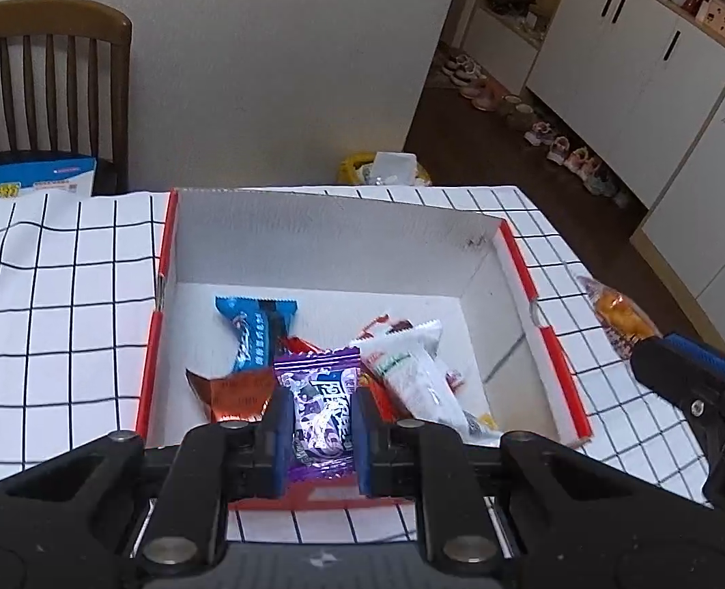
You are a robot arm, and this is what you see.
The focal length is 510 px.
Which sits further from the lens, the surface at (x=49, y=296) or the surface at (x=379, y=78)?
The surface at (x=379, y=78).

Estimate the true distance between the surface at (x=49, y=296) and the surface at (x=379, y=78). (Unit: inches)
42.0 in.

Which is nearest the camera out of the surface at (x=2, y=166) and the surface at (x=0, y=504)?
The surface at (x=0, y=504).

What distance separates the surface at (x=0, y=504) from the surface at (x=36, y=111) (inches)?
44.7 in.

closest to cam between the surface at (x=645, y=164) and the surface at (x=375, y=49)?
The surface at (x=375, y=49).

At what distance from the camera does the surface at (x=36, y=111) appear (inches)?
35.0 in.

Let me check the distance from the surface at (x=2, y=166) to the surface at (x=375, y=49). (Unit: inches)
36.0 in.

